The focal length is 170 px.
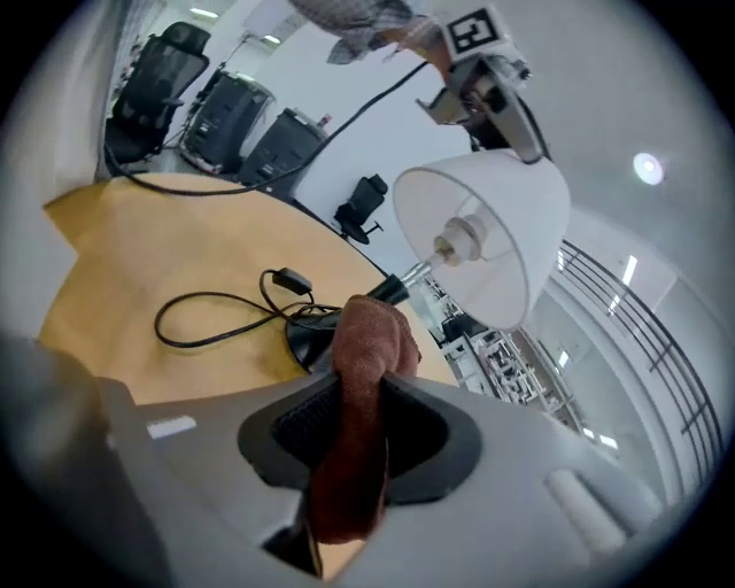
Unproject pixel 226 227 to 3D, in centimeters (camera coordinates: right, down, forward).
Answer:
(-22.2, -9.7, 22.3)

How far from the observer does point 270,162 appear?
1.312 m

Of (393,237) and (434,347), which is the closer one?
(434,347)

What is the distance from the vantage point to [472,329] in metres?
2.418

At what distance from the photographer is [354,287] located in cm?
42.3

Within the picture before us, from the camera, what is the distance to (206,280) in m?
0.156

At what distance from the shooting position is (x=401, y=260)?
3.002 meters

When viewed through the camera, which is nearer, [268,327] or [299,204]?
[268,327]

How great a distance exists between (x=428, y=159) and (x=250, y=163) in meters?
2.172

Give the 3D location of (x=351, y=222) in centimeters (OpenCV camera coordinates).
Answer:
(-18.6, -87.4, 217.7)

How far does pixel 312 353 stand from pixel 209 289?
0.459 feet

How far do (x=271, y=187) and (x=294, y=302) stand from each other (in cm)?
182.6

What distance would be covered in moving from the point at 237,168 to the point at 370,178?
1.633 meters

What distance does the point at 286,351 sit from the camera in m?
0.186

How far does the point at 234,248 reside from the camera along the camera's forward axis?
216 millimetres

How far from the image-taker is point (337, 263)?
43.6 cm

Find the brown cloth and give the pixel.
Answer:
(368, 339)

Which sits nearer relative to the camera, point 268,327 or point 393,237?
point 268,327
